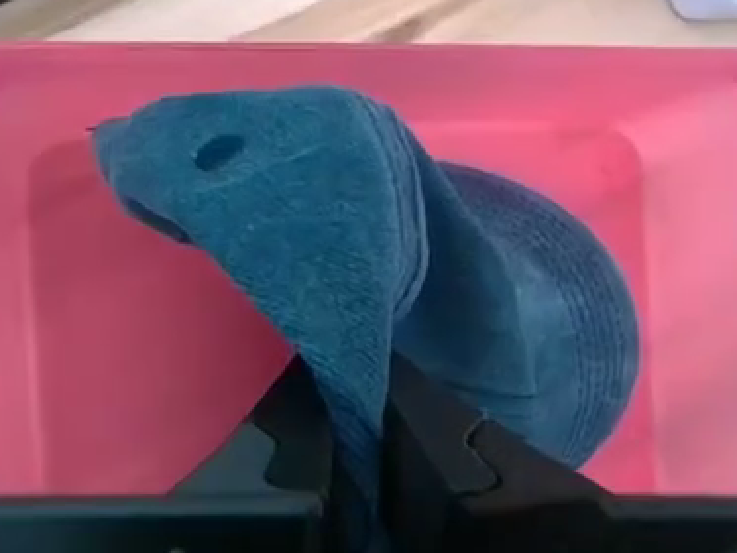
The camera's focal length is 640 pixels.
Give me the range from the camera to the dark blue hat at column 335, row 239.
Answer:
8.9 centimeters
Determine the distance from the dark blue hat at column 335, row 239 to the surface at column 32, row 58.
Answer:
10.0 centimeters
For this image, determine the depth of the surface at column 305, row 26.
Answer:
22.5 centimeters
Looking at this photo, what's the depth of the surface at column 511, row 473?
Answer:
6.5 centimeters
